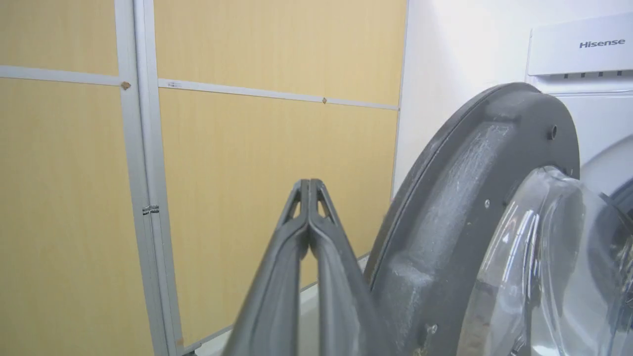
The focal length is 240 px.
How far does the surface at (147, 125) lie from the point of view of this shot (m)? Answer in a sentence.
The range from the camera to the surface at (147, 125) is 0.422 m.
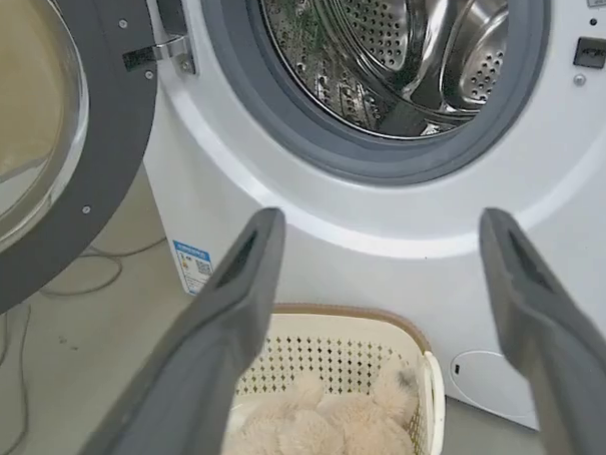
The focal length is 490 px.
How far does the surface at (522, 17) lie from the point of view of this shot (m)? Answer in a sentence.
The range from the camera to the surface at (522, 17) is 0.339 m.
